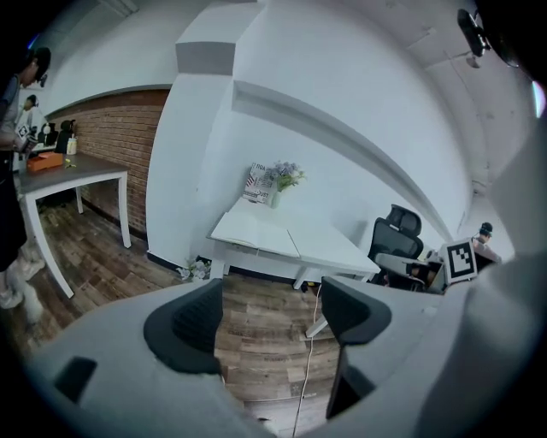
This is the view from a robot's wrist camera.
1. The spot at (224, 192) from the spot at (177, 240), distance?
A) 51.2 cm
B) 76.1 cm
A
2. Depth reading at the spot at (274, 233)?
A) 5.1 cm
B) 51.3 cm
C) 11.0 cm
D) 23.8 cm
B
3. Nearer to camera: the spot at (371, 235), or the spot at (297, 222)?
A) the spot at (371, 235)
B) the spot at (297, 222)
B
4. Is the distance from the camera to the spot at (177, 240) smaller than the distance from the camera to the spot at (353, 202)?
A) Yes
B) No
A
5. distance from camera to the spot at (224, 192)?
A) 92.3 cm
B) 162.1 cm
A
